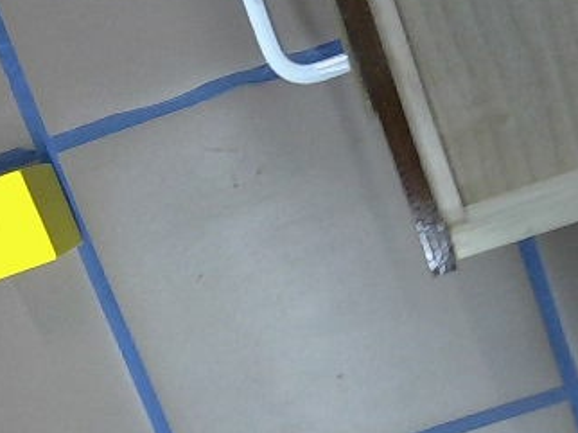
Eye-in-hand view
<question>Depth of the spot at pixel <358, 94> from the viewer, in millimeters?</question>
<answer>469 mm</answer>
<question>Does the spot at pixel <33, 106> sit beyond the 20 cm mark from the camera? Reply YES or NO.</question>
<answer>YES</answer>
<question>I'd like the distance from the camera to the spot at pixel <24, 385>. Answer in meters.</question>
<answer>0.497 m</answer>
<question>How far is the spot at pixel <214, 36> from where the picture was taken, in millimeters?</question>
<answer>468 mm</answer>
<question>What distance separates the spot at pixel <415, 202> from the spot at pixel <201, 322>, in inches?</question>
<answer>9.2 in</answer>
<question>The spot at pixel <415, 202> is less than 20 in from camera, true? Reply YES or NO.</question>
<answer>YES</answer>
